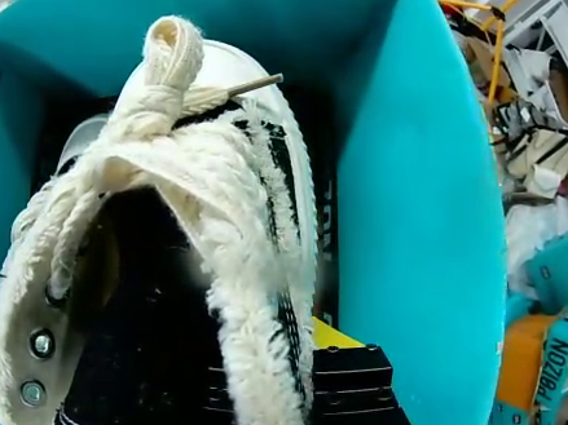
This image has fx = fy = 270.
Operator: Guess how far the box walls at (431, 203) is from the lens. Use millimeters.
Robot: Approximately 108 mm.
Operator: Estimate the distance from the camera to the spot at pixel (419, 324). Use millimeters.
Robot: Approximately 109 mm.
Operator: How far off is the spot at pixel (140, 43) from whoever took this picture? Use millimeters.
Robot: Approximately 152 mm.
Operator: Depth estimate for the spot at pixel (485, 339), please. Use millimeters.
Robot: Approximately 71 mm.
Operator: If I'm looking through this camera, how far away is the spot at pixel (430, 38)? Use millimeters.
Robot: Approximately 97 mm.
Operator: At what distance from the camera does the spot at pixel (515, 262) appear? Use millimeters.
Robot: Approximately 884 mm.
Operator: Is the spot at pixel (456, 415) farther from the camera than the spot at pixel (329, 131)? Answer yes or no.
Robot: No.
Operator: Length of the straight line joining the box walls at (431, 203) and the spot at pixel (329, 131)? Use millimeters.
Robot: Approximately 134 mm.
